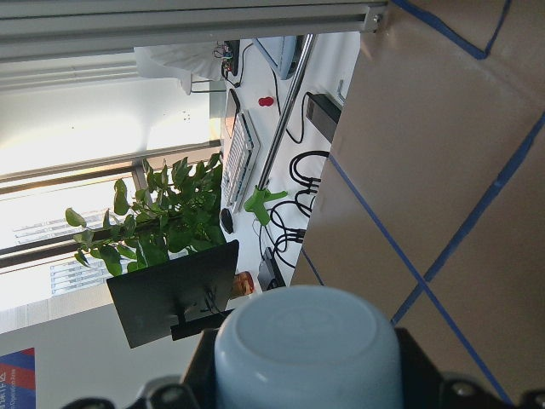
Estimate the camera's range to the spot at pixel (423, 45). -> About 15.6in.
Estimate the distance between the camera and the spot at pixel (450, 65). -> About 14.6in.
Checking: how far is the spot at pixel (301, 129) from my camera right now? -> About 32.6in.
